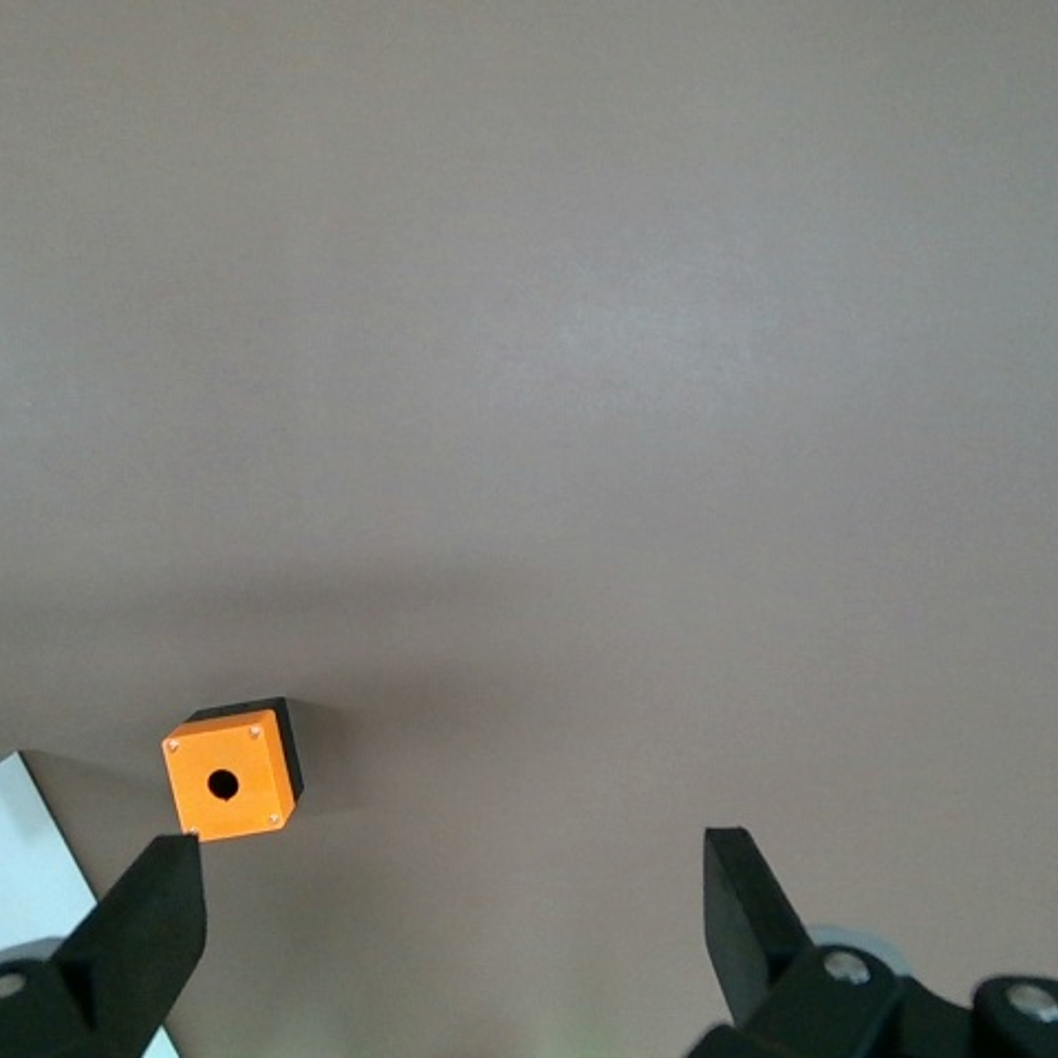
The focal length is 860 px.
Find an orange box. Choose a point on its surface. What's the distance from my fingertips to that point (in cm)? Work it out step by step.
Where the fingertips would meet: pixel (454, 843), depth ≈ 16.4 cm
Orange box: pixel (232, 761), depth ≈ 59.1 cm
Forward = object depth - fingertip depth = 59.1 - 16.4 = 42.7 cm
Right of the fingertips ≈ -18.2 cm
Down from the fingertips ≈ 9.9 cm
Total distance = √(forward² + right² + down²) = √(42.7² + (-18.2)² + 9.9²) = 47.5 cm
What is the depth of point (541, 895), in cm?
67.1
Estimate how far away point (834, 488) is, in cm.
62.7
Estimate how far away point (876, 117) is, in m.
0.594
